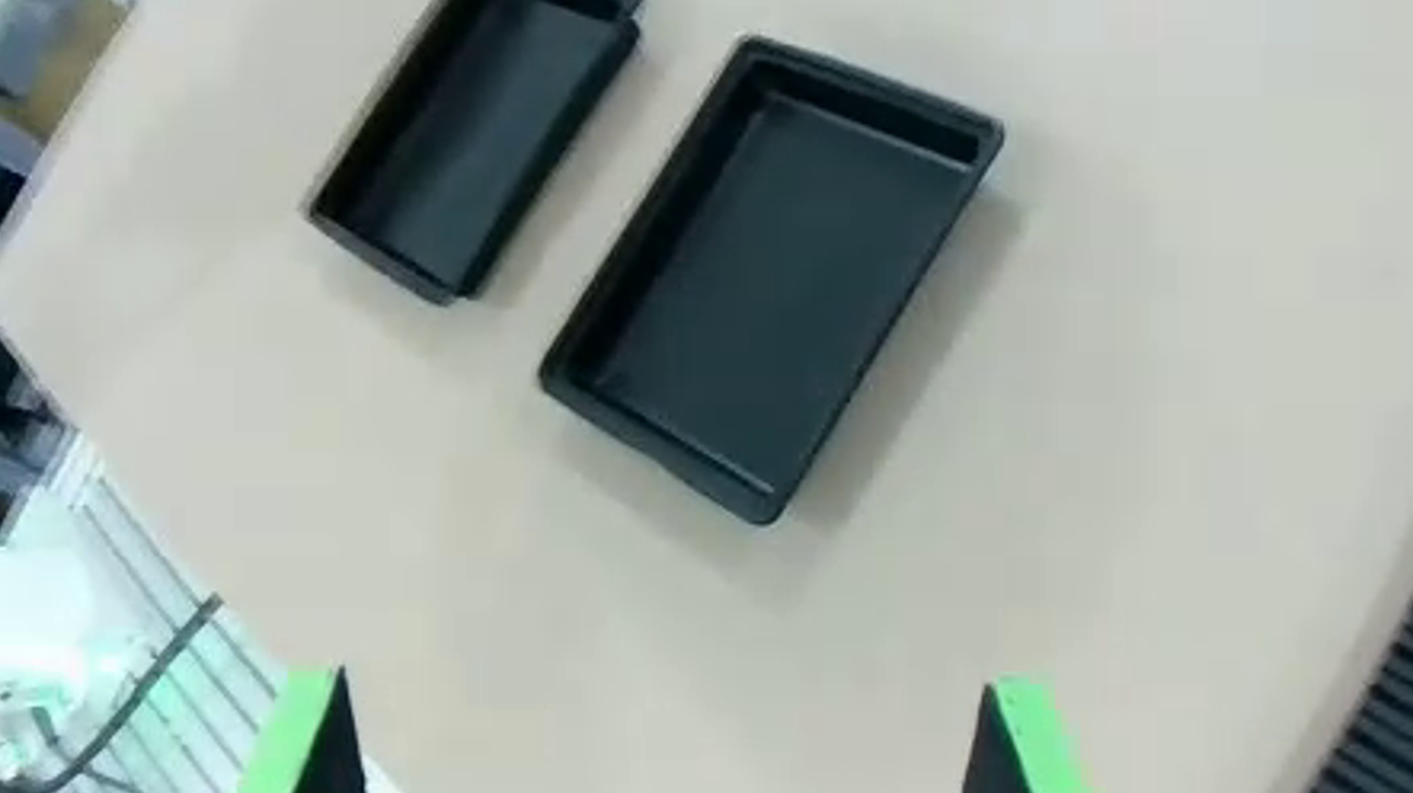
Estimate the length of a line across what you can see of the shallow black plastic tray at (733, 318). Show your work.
Physical span ≈ 19.0 cm
Edges: (651, 456), (878, 77)
Span in the image = √((878 − 651)² + (456 − 77)²) = 442 px
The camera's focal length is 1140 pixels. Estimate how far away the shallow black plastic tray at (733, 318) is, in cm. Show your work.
Distance = focal length × physical span ÷ span in the image = 1140 × 19.0 ÷ 442 = 49.0 cm
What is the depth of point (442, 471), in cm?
55.3
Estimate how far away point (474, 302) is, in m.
0.576
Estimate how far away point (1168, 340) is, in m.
0.412
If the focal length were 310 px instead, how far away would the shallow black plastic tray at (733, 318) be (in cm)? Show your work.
Distance = focal length × physical span ÷ span in the image = 310 × 19.0 ÷ 442 = 13.3 cm
